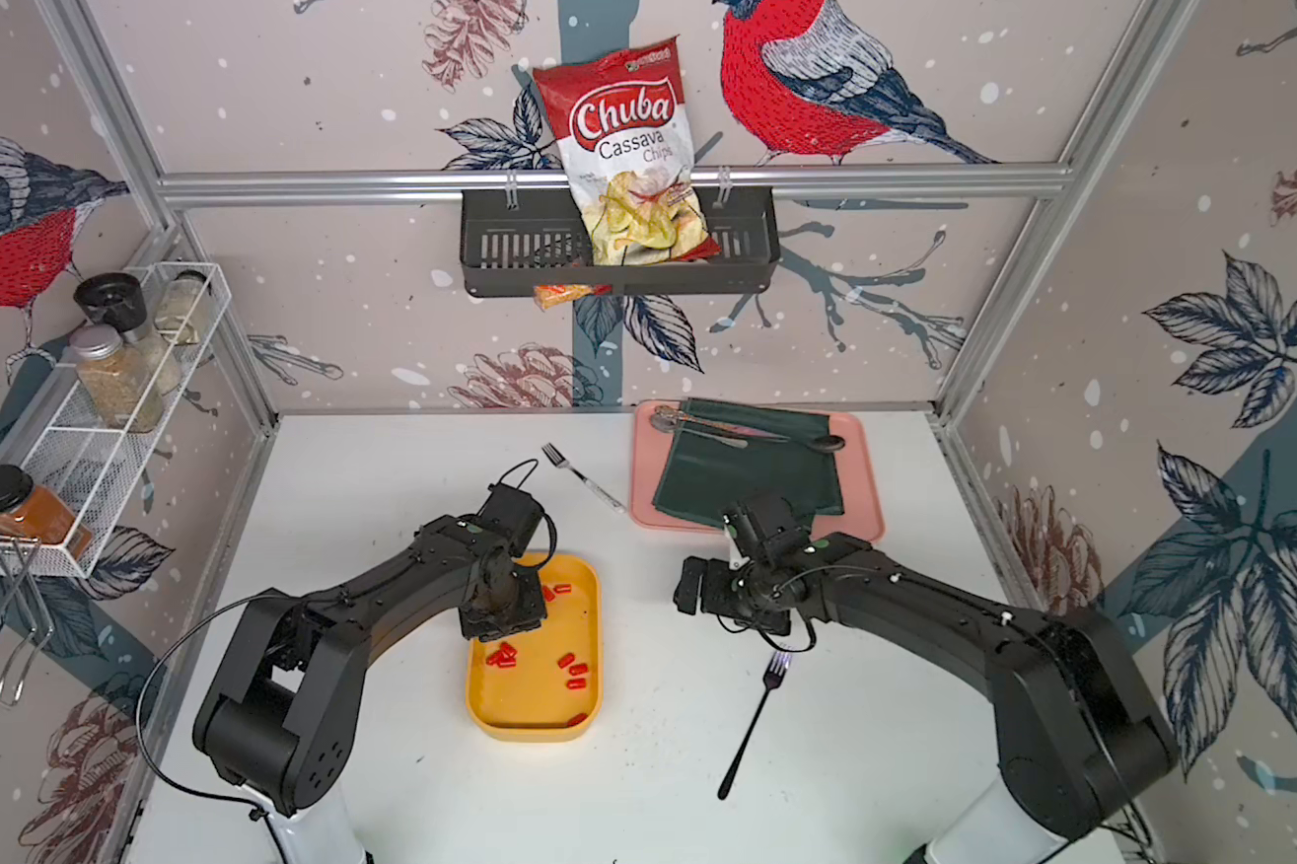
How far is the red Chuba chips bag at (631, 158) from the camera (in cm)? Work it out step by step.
Real size: about 24.9 cm
Endpoints: (606, 51), (656, 264)
Size in pixels = sqrt((656 - 606)^2 + (264 - 51)^2) = 219 px
Focal length: about 720 px
Depth = focal length * real size / size in pixels = 720 * 24.9 / 219 = 81.9 cm
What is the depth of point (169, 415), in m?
0.808
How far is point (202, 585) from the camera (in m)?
1.081
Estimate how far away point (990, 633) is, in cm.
50.9
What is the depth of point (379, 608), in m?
0.543
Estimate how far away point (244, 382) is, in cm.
119.9
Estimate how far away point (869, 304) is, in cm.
115.3
